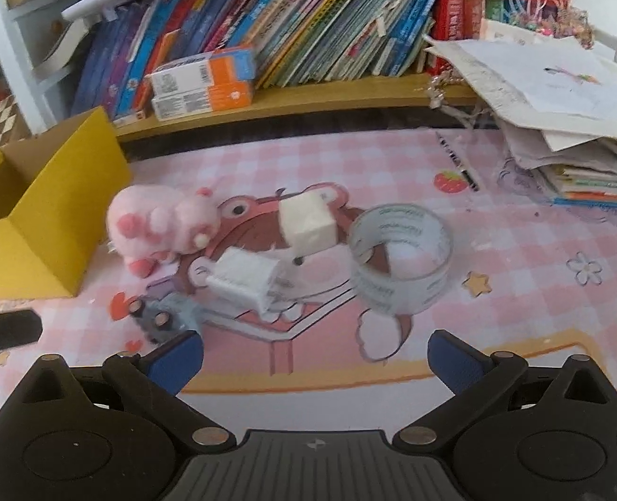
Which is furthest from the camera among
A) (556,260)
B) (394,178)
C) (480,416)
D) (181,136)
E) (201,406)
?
(181,136)

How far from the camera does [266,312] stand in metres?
0.282

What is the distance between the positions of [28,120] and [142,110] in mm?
207

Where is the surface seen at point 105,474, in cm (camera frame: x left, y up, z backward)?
(3.2, -3.6, -4.1)

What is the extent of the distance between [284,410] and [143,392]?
17.6 centimetres

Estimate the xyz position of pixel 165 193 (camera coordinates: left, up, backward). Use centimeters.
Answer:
(13.2, 5.2, -30.4)

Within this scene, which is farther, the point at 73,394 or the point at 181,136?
the point at 181,136

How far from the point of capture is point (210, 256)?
33.1cm

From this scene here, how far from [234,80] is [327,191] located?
21.5cm

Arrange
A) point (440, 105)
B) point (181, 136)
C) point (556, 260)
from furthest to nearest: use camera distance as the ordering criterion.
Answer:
1. point (181, 136)
2. point (440, 105)
3. point (556, 260)

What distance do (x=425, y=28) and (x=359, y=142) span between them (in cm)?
21.3

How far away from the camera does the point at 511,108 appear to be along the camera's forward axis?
228 mm

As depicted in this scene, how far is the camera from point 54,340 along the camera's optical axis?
279 mm

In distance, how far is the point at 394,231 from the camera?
0.999 feet

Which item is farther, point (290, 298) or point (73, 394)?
point (290, 298)

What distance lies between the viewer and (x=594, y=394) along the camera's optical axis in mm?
61

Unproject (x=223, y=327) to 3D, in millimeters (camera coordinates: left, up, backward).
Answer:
(69, -63, -276)

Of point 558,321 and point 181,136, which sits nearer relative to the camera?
point 558,321

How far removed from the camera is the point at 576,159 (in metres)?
0.277

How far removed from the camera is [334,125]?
497 millimetres

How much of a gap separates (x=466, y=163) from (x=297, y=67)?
279 millimetres

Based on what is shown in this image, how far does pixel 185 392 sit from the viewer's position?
0.240m

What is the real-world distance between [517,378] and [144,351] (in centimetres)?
27.6
